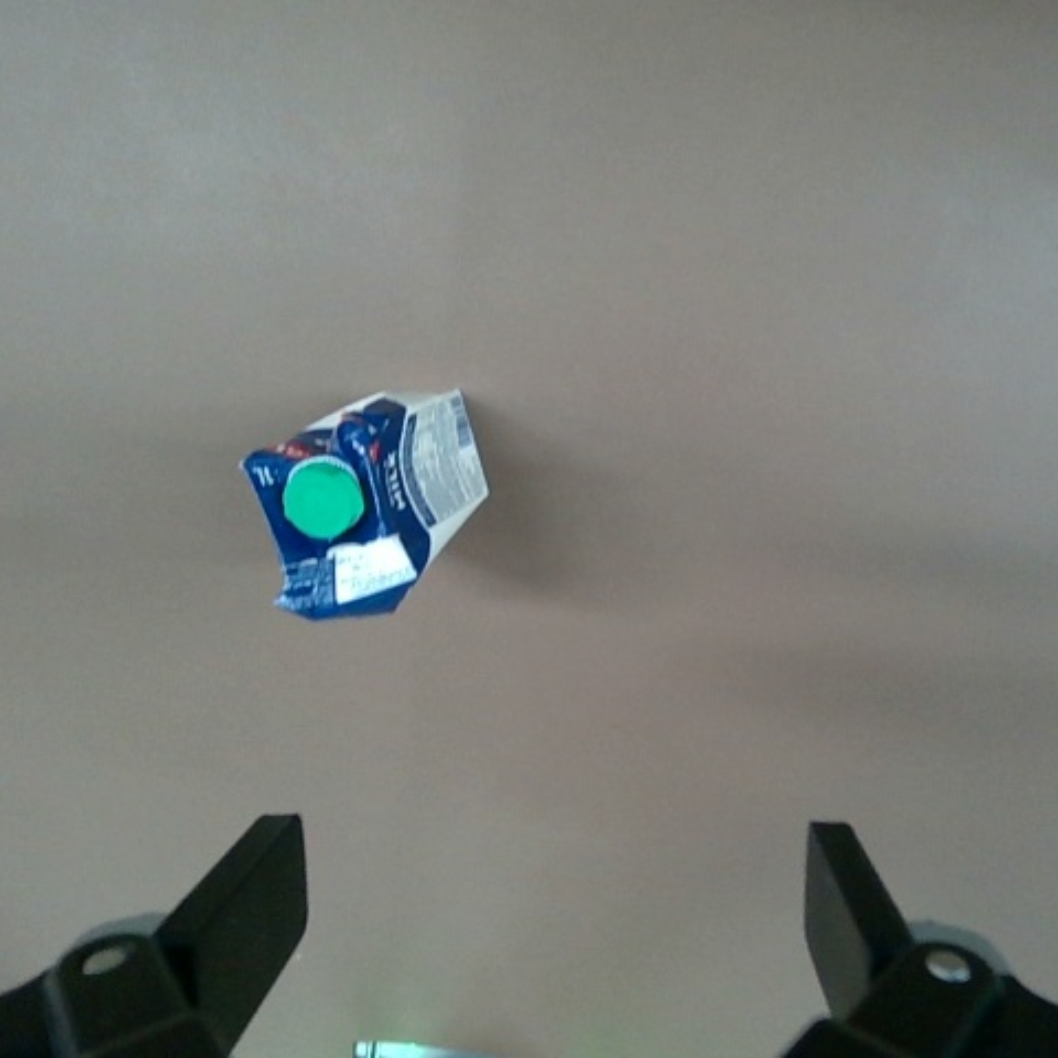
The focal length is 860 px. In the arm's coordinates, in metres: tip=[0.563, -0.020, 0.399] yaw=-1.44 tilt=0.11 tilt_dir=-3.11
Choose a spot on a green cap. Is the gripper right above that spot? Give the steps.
Green cap: at (322, 501)
Going straight down, the gripper lands at: (603, 489)
Gap right in the image ≈ -0.114 m
Gap up in the image ≈ 0.030 m
Image right, in the arm's axes = (cos(yaw), sin(yaw)) = (cos(-1.44), sin(-1.44)) = (0.130, -0.991)
Image up, in the arm's axes = (-sin(yaw), cos(yaw)) = (0.991, 0.130)
Move = gap right · image right + gap up · image up = -0.114 · (0.130, -0.991) + 0.030 · (0.991, 0.130) = (0.015, 0.117) m
Target = tip + move = (0.563, -0.020) + (0.015, 0.117) = (0.578, 0.097) m
Length of the move = √(0.015² + 0.117²) = 0.118 m
Lined up (within 0.02 m)? 0.118 ≥ 0.02, so no
